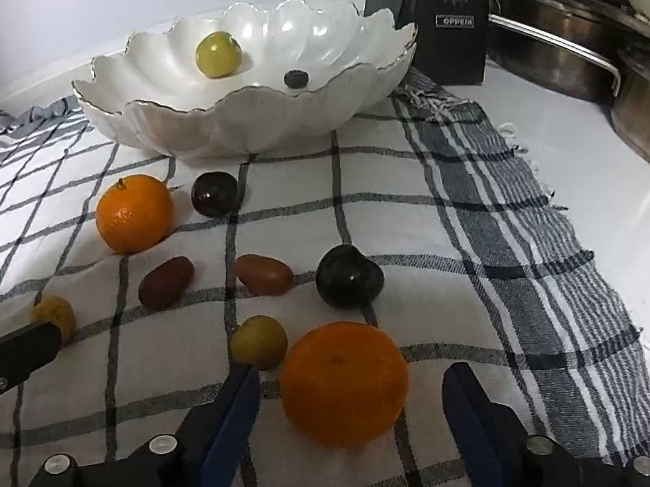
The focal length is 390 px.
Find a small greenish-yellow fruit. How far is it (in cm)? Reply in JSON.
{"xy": [257, 342], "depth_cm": 14.5}
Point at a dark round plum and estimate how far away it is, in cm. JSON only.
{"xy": [346, 277], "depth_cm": 16.3}
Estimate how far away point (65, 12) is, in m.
0.301
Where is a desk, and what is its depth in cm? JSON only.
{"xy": [626, 209], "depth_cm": 23.3}
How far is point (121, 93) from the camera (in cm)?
28.0
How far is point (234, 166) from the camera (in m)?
0.246
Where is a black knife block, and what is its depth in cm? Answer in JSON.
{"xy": [455, 17], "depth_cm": 30.0}
